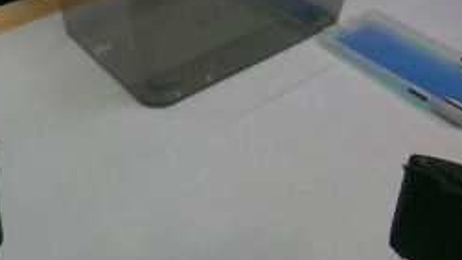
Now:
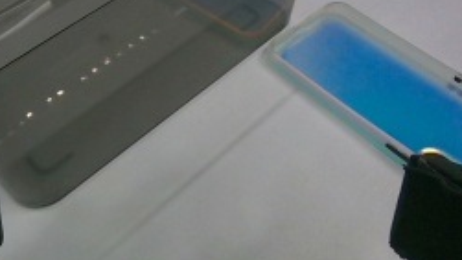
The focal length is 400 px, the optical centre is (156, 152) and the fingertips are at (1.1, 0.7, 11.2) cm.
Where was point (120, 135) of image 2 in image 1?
[215, 69]
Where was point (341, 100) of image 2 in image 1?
[378, 64]
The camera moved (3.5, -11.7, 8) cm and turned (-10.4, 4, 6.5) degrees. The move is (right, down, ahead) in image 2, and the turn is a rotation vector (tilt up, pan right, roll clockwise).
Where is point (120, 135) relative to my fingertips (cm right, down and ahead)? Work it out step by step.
Match in image 1: (215, 69)
Lens distortion: small
Without the rotation = (215, 69) rotated by (10.4, -4, -6.5) degrees = (175, -15)
Disparity in y = -15 - 135 = -150 px
Pixels from centre = -15 - 152 = -167 px
Depth = (focal length * move down - pixels from centre * move ahead) / disparity = (400 * (-11.7) - (-167) * 8) / (-150) = (-4680 - (-1336)) / (-150) = -3344 / (-150) = 22.3 cm
Right of the camera = (x - centre x) * depth / focal length = (120 - 156) * 22.3 / 400 = -2.0 cm
Down from the camera = (y - centre y) * depth / focal length = (135 - 152) * 22.3 / 400 = -0.9 cm
From the fingertips = (right, down, depth) - fingertips = (-2.0, -0.9, 22.3) - (1.1, 0.7, 11.2) = (-3.1, -1.6, 11.1) cm
Between the fingers? no
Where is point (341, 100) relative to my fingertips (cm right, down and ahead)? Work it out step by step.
Match in image 1: (378, 64)
Lens distortion: small
Without the rotation = (378, 64) rotated by (10.4, -4, -6.5) degrees = (340, -36)
Disparity in y = -36 - 100 = -136 px
Pixels from centre = -36 - 152 = -188 px
Depth = (focal length * move down - pixels from centre * move ahead) / disparity = (400 * (-11.7) - (-188) * 8) / (-136) = (-4680 - (-1504)) / (-136) = -3176 / (-136) = 23.4 cm
Right of the camera = (x - centre x) * depth / focal length = (341 - 156) * 23.4 / 400 = 10.8 cm
Down from the camera = (y - centre y) * depth / focal length = (100 - 152) * 23.4 / 400 = -3.0 cm
From the fingertips = (right, down, depth) - fingertips = (10.8, -3.0, 23.4) - (1.1, 0.7, 11.2) = (9.7, -3.7, 12.2) cm
Between the fingers? no
